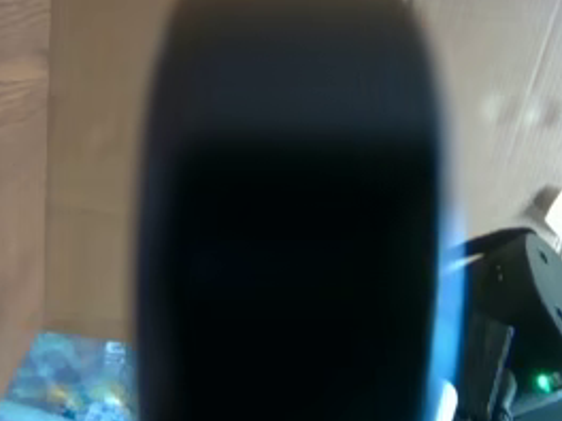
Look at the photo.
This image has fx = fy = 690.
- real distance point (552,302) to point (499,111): 773 mm
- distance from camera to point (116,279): 1034 mm
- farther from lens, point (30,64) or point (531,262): point (30,64)
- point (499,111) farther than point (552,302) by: 730 mm
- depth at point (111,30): 915 mm
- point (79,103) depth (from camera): 942 mm
